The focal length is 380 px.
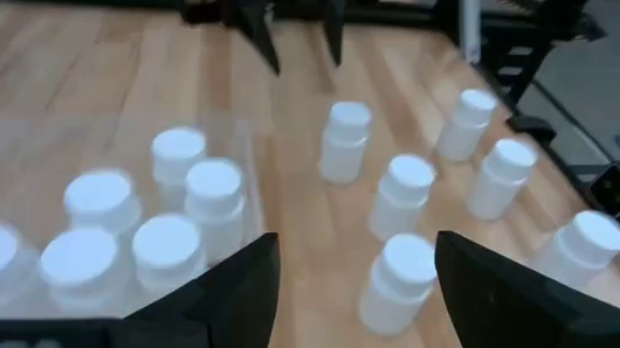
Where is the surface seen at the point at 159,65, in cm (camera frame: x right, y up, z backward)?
(-18.6, 13.4, -48.1)

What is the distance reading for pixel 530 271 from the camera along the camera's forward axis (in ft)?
0.244

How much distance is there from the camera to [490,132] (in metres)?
0.457

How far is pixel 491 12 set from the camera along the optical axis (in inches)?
28.08

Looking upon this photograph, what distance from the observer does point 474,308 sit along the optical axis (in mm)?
80

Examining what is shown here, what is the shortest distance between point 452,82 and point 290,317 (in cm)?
42.3

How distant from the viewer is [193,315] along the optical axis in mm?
62

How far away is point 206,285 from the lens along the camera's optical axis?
0.073 meters

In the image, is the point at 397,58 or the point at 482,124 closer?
the point at 482,124

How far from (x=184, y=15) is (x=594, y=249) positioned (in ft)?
1.195

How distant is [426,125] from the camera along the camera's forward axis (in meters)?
0.453

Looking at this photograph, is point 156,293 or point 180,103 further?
point 180,103

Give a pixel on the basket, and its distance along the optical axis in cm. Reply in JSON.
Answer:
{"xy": [232, 145], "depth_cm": 38.8}

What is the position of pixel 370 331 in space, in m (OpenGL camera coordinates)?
(0.042, -0.110, -0.261)

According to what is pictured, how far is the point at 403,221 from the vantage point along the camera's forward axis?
0.975 feet

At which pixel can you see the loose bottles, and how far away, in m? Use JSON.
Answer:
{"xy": [398, 279], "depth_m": 0.217}

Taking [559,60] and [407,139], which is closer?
[407,139]

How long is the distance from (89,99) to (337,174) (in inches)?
11.01

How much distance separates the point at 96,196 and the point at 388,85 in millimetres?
392
